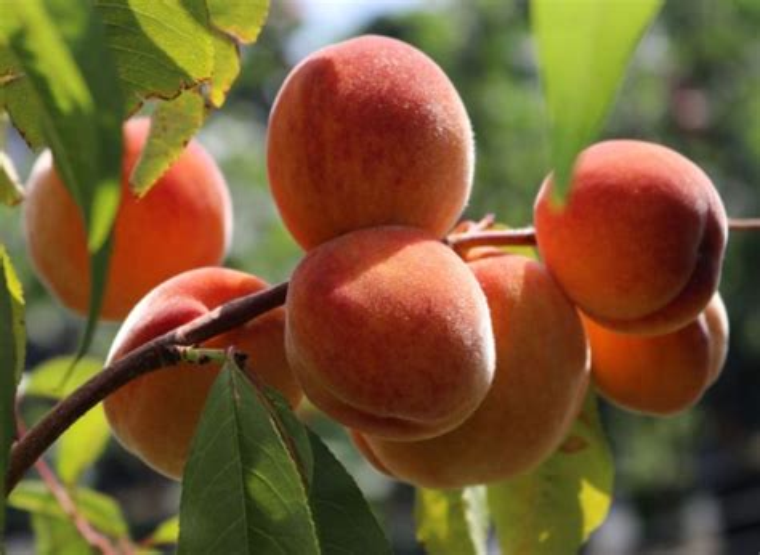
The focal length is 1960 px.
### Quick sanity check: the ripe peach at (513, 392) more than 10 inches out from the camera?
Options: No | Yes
Yes

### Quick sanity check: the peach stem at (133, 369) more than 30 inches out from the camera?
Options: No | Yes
No

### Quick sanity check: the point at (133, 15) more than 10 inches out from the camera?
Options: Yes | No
Yes

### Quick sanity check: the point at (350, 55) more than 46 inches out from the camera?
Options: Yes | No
No

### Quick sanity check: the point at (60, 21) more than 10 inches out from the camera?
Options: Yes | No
Yes

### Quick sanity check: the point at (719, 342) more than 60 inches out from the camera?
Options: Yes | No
No

